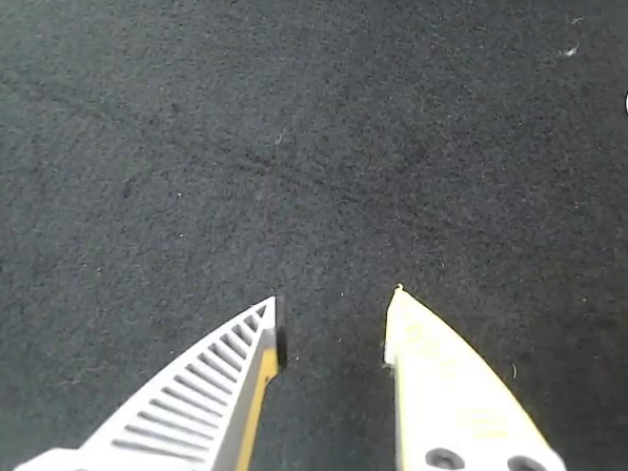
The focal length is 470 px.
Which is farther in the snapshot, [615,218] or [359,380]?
[615,218]

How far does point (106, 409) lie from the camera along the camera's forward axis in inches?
6.46

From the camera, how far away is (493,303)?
183 millimetres

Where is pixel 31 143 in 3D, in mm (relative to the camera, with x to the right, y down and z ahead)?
(-128, -42, 218)

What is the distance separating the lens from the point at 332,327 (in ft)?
0.582

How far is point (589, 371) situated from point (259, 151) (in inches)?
6.28

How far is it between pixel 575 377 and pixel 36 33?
0.298 metres

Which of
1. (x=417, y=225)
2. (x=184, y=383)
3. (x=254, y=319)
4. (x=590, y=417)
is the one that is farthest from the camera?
(x=417, y=225)

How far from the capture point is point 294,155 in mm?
217

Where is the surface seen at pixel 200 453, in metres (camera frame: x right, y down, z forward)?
(-0.020, 0.038, 0.082)

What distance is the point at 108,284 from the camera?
0.186m

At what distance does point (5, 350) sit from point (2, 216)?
0.194 feet

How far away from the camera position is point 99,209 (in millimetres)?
202

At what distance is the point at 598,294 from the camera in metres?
0.185

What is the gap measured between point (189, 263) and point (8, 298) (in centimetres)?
6.8

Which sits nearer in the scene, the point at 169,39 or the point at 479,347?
the point at 479,347

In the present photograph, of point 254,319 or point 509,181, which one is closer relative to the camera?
point 254,319

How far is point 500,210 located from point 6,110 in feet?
0.758

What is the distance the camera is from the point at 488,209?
0.204 m

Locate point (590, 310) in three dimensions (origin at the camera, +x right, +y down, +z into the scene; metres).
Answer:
(0.107, 0.029, 0.182)

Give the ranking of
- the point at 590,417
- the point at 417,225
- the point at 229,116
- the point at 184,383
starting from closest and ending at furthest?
the point at 184,383
the point at 590,417
the point at 417,225
the point at 229,116

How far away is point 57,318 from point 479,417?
0.157 meters

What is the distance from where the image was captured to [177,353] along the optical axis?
0.569 feet
